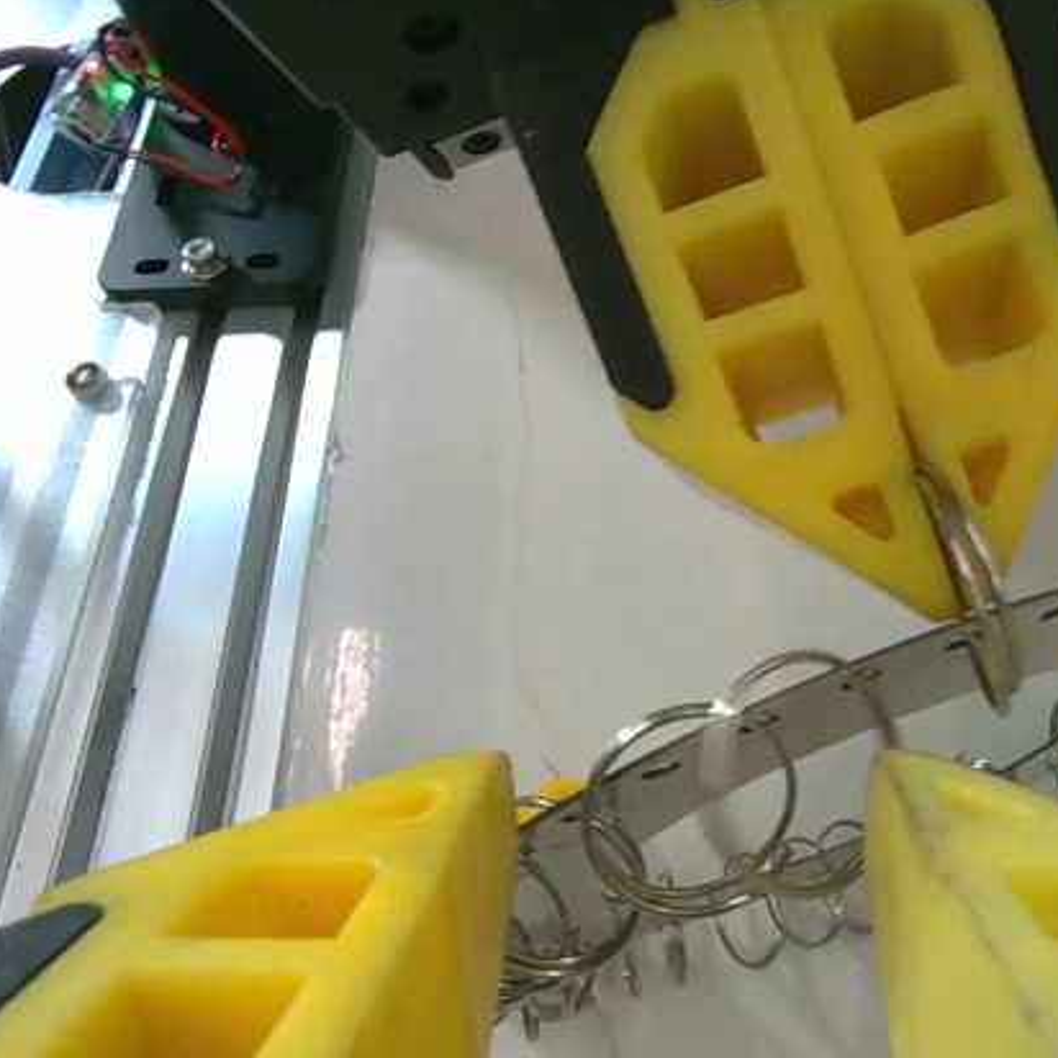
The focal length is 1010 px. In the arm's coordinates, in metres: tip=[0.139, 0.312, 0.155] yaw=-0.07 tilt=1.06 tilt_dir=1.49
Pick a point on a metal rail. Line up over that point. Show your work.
Metal rail: at (222, 468)
Spot straight below the gripper: (677, 979)
Offset right in the picture ≈ -0.130 m
Offset up in the picture ≈ 0.128 m
Picture right, in the arm's axes = (cos(yaw), sin(yaw)) = (cos(-0.07), sin(-0.07)) = (0.998, -0.070)
Picture up, in the arm's axes = (-sin(yaw), cos(yaw)) = (0.070, 0.998)
Move = offset right × picture right + offset up × picture up = -0.130 × (0.998, -0.070) + 0.128 × (0.070, 0.998) = (-0.121, 0.137) m
New position = tip + move = (0.139, 0.312) + (-0.121, 0.137) = (0.018, 0.449) m
Length of the move = √((-0.121)² + 0.137²) = 0.183 m
Lined up before the move (within 0.02 m)? 0.183 ≥ 0.02, so no
